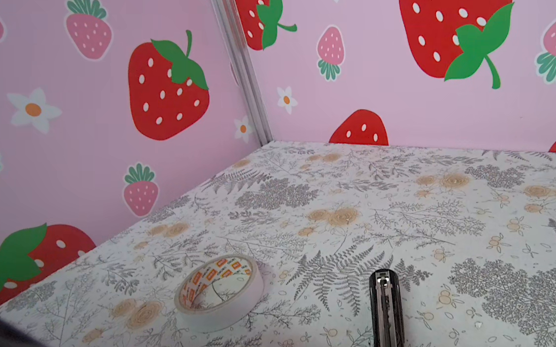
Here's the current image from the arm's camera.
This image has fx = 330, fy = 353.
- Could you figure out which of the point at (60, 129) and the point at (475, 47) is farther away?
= point at (60, 129)
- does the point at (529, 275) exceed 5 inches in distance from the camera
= yes
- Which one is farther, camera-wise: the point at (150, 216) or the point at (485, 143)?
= point at (150, 216)
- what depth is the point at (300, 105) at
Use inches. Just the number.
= 31.7
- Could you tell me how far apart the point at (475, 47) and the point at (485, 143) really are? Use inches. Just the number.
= 6.0
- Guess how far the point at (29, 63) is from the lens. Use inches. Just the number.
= 23.7
